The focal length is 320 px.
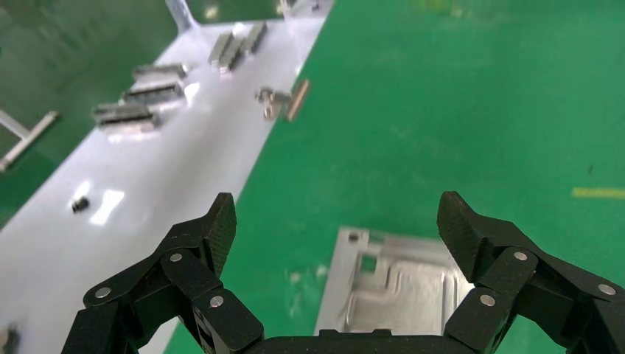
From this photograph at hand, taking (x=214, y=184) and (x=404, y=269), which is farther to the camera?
(x=214, y=184)

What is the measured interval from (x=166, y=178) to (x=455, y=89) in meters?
0.430

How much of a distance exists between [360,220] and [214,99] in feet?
1.392

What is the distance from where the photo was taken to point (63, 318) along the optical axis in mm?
417

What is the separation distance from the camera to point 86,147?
622mm

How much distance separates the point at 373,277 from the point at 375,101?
0.678 ft

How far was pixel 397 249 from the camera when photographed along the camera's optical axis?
26.1 cm

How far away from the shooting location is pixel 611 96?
308 millimetres

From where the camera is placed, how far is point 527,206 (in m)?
0.262

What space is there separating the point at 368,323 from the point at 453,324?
172mm

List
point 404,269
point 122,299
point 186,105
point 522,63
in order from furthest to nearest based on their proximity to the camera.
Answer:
point 186,105 > point 522,63 > point 404,269 > point 122,299

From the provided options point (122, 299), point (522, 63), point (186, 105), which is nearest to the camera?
point (122, 299)

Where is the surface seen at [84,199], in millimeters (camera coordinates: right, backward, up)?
(-382, -530, -31)

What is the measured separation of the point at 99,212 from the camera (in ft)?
1.650

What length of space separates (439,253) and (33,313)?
1.735ft

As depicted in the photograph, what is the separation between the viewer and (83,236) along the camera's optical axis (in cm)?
48.6

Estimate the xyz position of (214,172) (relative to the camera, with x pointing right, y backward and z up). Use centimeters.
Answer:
(-14.9, -48.3, 1.3)

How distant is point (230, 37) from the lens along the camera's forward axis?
704 mm

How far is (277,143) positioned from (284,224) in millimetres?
105

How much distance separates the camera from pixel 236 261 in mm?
287

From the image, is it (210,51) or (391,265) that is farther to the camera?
(210,51)

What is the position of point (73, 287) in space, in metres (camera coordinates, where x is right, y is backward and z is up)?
(-0.332, -0.439, -0.148)

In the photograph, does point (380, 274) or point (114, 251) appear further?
point (114, 251)
